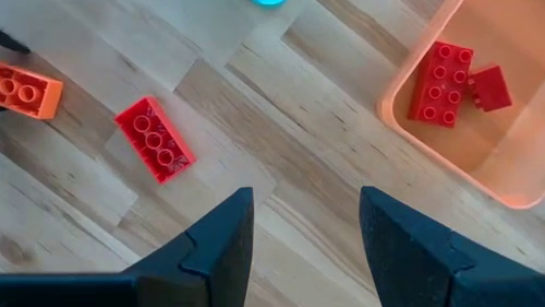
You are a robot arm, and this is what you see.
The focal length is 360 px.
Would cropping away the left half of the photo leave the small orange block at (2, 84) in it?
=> No.
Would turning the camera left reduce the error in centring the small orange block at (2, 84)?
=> Yes.
